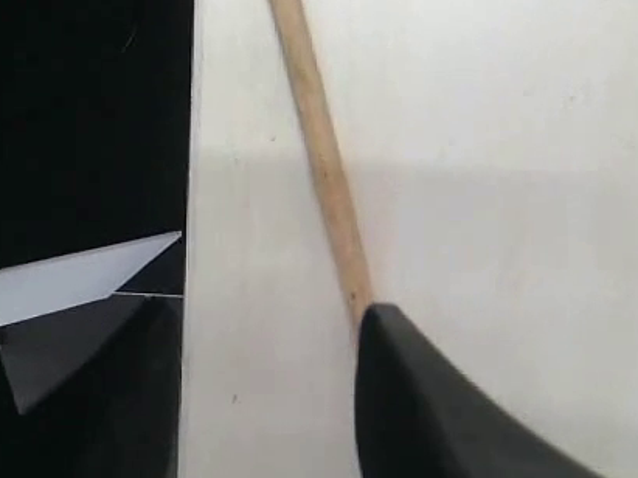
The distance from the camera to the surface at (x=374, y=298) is 18.3 centimetres.
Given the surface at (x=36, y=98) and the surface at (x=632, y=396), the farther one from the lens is the surface at (x=36, y=98).
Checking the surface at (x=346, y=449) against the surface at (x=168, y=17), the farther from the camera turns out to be the surface at (x=168, y=17).
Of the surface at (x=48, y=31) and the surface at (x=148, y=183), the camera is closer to the surface at (x=48, y=31).
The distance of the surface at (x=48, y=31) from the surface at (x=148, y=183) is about 10.2 centimetres.
